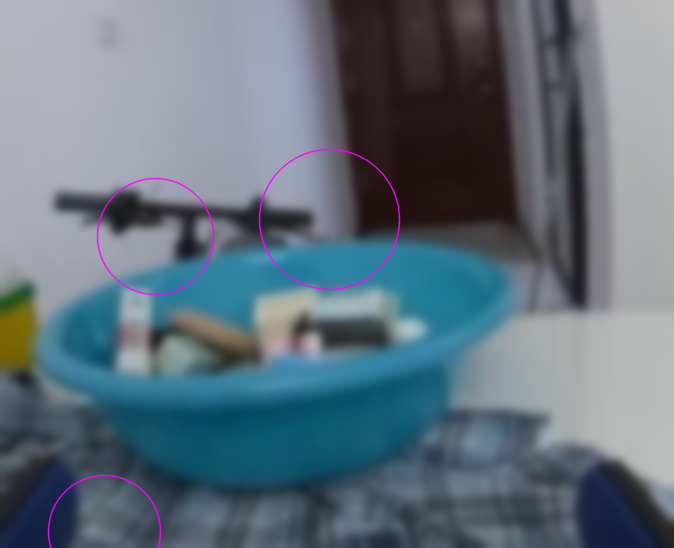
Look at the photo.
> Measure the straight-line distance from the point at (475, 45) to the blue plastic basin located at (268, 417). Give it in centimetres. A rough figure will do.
405 cm
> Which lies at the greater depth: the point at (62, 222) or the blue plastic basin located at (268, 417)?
the point at (62, 222)
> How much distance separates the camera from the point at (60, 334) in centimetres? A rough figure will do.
38 cm
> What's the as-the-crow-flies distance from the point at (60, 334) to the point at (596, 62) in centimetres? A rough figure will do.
151 cm
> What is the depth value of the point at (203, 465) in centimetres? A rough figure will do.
32 cm
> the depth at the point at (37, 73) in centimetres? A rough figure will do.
112 cm
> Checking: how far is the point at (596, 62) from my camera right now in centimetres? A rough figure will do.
143 cm
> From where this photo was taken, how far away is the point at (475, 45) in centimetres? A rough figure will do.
385 cm
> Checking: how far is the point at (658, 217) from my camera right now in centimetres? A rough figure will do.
145 cm
